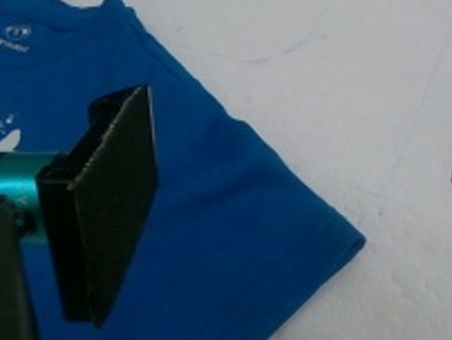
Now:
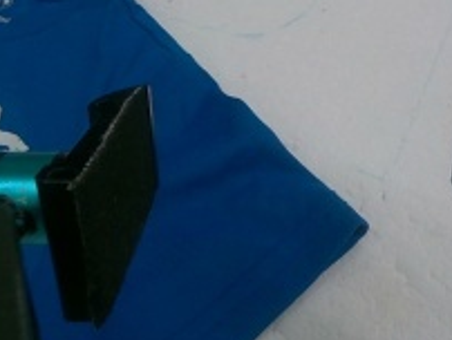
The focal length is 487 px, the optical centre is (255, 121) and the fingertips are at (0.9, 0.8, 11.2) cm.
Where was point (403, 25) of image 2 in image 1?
[399, 50]
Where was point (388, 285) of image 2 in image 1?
[384, 295]
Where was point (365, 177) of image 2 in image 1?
[363, 194]
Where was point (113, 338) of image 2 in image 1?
out of view
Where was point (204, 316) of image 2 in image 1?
[210, 326]
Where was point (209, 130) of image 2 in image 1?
[214, 151]
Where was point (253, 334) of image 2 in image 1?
out of view
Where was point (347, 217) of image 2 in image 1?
[345, 232]
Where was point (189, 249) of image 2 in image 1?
[194, 263]
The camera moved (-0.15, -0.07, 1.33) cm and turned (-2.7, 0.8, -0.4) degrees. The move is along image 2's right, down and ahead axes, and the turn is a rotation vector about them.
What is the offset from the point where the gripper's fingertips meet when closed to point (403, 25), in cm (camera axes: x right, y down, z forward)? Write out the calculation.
In image 1: (399, 50)
Lens distortion: small
Without the rotation = (399, 50) rotated by (2.7, -0.8, 0.4) degrees = (393, 28)
Shift in x = 393 - 403 = -10 px
Pixels from centre = 393 - 255 = 138 px
Depth = (focal length * move right - pixels from centre * move ahead) / shift = (487 * (-0.15) - 138 * 1.33) / (-10) = (-73.05 - 183.54) / (-10) = -256.59 / (-10) = 25.7 cm
Right of the camera = (x - centre x) * depth / focal length = (403 - 255) * 25.7 / 487 = 7.8 cm
Down from the camera = (y - centre y) * depth / focal length = (25 - 121) * 25.7 / 487 = -5.1 cm
From the fingertips = (right, down, depth) - fingertips = (7.8, -5.1, 25.7) - (0.9, 0.8, 11.2) = (6.9, -5.9, 14.5) cm
Between the fingers? no
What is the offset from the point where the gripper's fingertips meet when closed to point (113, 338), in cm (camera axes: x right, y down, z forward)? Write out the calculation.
In image 1: out of view, so can't triangulate
Depth ≈ 16.3 cm
Right of the camera = (x - centre x) * depth / focal length = (113 - 255) * 16.3 / 487 = -4.8 cm
Down from the camera = (y - centre y) * depth / focal length = (338 - 121) * 16.3 / 487 = 7.3 cm
From the fingertips = (right, down, depth) - fingertips = (-4.8, 7.3, 16.3) - (0.9, 0.8, 11.2) = (-5.7, 6.5, 5.1) cm
Between the fingers? no
